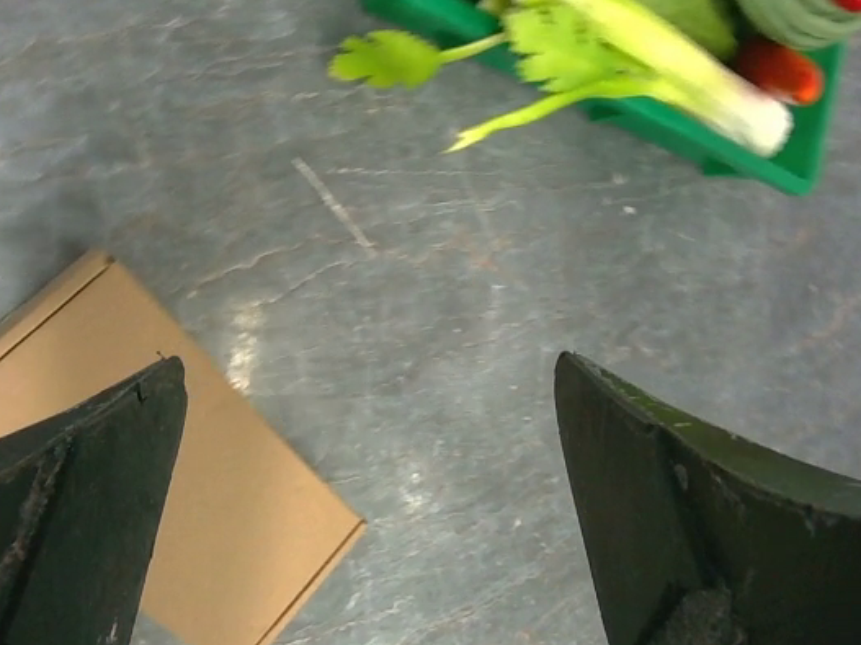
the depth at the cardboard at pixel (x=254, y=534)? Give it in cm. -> 28.8 cm
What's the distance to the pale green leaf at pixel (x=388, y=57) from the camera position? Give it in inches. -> 12.4 in
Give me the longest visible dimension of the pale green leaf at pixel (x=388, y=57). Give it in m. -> 0.055 m
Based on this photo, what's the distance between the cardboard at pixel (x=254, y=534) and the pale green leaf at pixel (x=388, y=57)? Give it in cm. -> 23.5 cm
